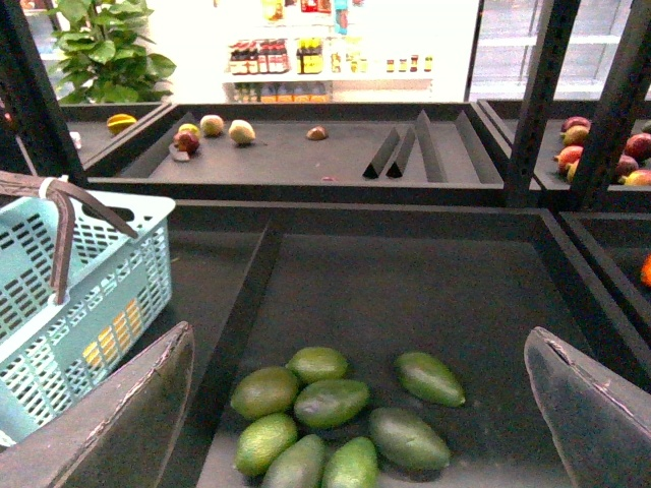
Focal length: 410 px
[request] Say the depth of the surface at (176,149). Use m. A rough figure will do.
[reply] Around 1.35 m.
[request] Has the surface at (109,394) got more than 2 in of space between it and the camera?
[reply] yes
